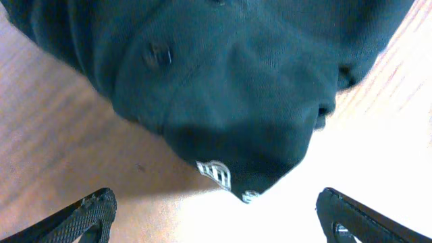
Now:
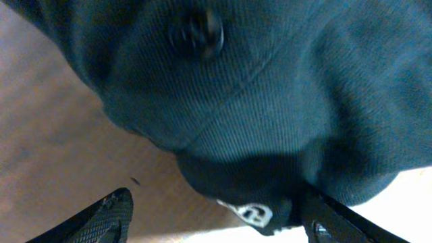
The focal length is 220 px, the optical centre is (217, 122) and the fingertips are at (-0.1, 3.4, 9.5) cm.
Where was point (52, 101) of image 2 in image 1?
[78, 117]
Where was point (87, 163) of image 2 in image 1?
[106, 158]
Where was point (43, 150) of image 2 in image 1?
[74, 152]
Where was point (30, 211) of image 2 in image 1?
[67, 196]
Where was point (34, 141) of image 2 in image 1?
[67, 146]
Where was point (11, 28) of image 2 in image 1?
[49, 68]
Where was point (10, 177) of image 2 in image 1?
[52, 173]
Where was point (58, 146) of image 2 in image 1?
[84, 148]
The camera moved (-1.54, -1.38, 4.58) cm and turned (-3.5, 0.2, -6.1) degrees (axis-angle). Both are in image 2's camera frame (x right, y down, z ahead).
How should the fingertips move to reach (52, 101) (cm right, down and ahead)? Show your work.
Match in image 1: (78, 117)
Lens distortion: small
Without the rotation = (78, 117) rotated by (3.5, -0.2, 6.1) degrees = (78, 89)
Shift in x = 78 - 52 = 26 px
Pixels from centre = 78 - 217 = -139 px
Depth = (focal length × move right - pixels from centre × move ahead) / shift = (220 × (-1.54) - (-139) × 4.58) / 26 = (-338.8 - (-636.62)) / 26 = 297.82 / 26 = 11.5 cm
Right of the camera = (x - centre x) × depth / focal length = (52 - 217) × 11.5 / 220 = -8.6 cm
Down from the camera = (y - centre y) × depth / focal length = (101 - 122) × 11.5 / 220 = -1.1 cm
From the fingertips = (right, down, depth) - fingertips = (-8.6, -1.1, 11.5) - (-0.1, 3.4, 9.5) = (-8.5, -4.5, 2.0) cm
Between the fingers? no
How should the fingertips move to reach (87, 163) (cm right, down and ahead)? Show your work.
Match in image 1: (106, 158)
Lens distortion: small
Without the rotation = (106, 158) rotated by (3.5, -0.2, 6.1) degrees = (103, 132)
Shift in y = 132 - 163 = -31 px
Pixels from centre = 132 - 122 = 10 px
Depth = (focal length × move down - pixels from centre × move ahead) / shift = (220 × (-1.38) - 10 × 4.58) / (-31) = (-303.6 - 45.8) / (-31) = -349.4 / (-31) = 11.3 cm
Right of the camera ≈ -6.8 cm
Down from the camera ≈ 2.2 cm
From the fingertips = (right, down, depth) - fingertips = (-6.8, 2.2, 11.3) - (-0.1, 3.4, 9.5) = (-6.7, -1.2, 1.8) cm
Between the fingers? no
